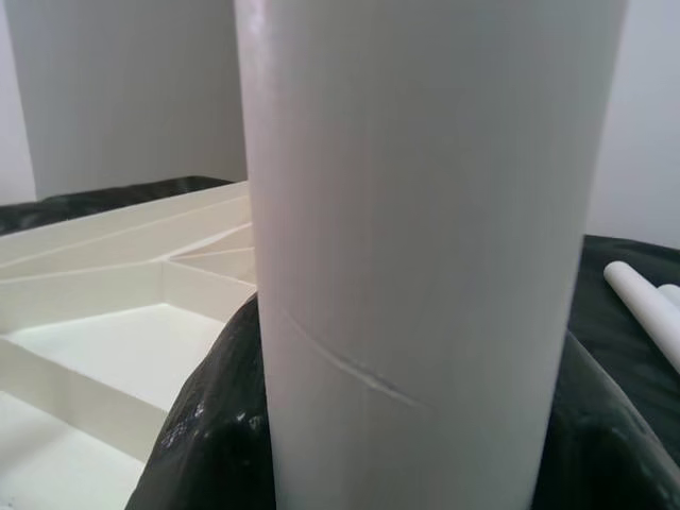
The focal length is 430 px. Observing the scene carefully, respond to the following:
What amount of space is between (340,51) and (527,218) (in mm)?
28

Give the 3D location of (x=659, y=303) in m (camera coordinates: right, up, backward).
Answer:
(0.242, -0.043, -0.326)

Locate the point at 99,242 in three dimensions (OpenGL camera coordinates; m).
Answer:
(-0.158, 0.003, -0.281)

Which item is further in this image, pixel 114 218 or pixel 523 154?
pixel 114 218

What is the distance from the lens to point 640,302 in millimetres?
338

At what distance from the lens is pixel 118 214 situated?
12.55 inches

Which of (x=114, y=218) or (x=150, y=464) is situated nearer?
(x=150, y=464)

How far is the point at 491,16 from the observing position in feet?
0.137

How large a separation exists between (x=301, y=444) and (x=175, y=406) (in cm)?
2.0

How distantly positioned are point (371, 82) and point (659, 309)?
36.6cm

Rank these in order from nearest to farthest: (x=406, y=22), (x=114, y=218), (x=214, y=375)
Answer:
(x=406, y=22) < (x=214, y=375) < (x=114, y=218)

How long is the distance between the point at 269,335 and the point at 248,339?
1.2cm

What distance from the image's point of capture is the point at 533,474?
0.194 ft

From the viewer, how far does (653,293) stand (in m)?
0.341

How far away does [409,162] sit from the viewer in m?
0.046

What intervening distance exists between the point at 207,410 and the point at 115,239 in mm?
270

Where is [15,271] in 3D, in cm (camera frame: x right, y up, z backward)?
(-18.1, -1.4, -23.9)

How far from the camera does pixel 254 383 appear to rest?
0.060 metres

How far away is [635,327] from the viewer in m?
0.328

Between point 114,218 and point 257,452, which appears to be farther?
point 114,218

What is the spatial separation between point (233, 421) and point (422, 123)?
0.142 feet

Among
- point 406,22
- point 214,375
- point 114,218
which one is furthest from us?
point 114,218

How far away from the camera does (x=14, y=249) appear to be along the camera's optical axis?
25.0cm
